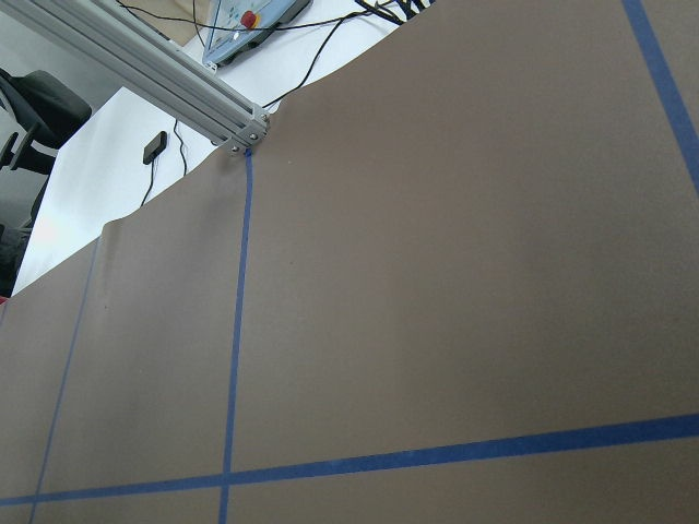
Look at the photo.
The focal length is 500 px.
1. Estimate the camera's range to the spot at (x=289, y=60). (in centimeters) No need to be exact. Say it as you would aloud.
eighty-four centimetres
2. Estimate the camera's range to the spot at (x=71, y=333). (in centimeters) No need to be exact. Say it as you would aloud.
seventy-seven centimetres
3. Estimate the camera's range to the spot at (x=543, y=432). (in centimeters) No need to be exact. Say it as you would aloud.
twenty-eight centimetres
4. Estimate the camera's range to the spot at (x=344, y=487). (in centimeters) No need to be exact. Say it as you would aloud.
thirty-six centimetres
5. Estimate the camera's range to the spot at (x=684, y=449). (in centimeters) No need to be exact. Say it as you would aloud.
twenty-four centimetres
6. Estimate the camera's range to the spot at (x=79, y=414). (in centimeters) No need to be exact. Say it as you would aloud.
sixty-six centimetres
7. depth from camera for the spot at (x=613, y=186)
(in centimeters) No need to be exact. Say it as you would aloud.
thirty-one centimetres
